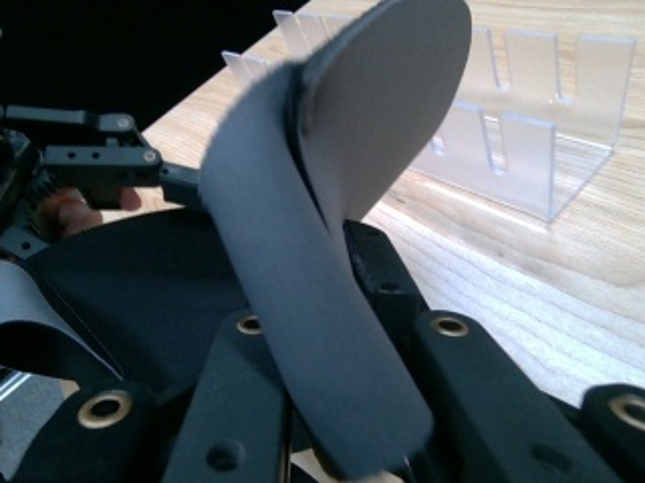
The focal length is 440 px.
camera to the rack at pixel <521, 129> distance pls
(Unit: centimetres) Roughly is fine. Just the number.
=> 21
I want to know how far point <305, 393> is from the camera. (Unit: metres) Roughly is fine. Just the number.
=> 0.06
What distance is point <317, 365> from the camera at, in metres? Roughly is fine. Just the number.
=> 0.06
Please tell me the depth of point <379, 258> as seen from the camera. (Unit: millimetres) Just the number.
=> 93
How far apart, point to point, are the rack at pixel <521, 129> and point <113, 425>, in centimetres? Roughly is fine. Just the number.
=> 21
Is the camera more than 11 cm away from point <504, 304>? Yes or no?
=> Yes.
